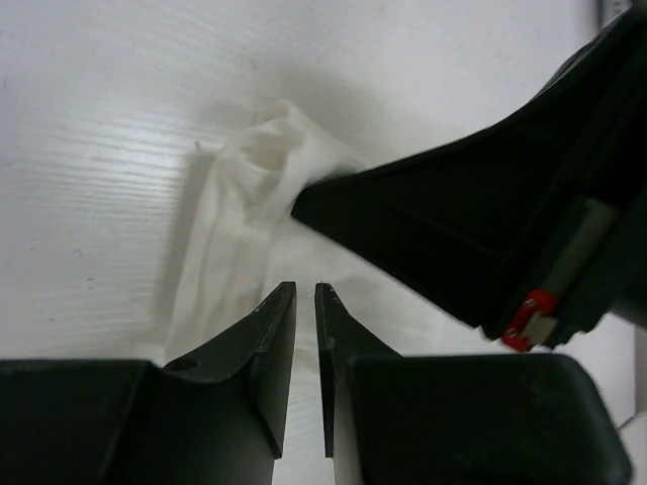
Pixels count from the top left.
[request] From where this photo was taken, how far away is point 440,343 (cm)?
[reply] around 28.0 centimetres
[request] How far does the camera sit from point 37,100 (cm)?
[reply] around 13.5 centimetres
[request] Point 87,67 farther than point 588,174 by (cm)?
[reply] around 3.1 centimetres
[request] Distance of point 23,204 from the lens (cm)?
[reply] around 13.2 centimetres
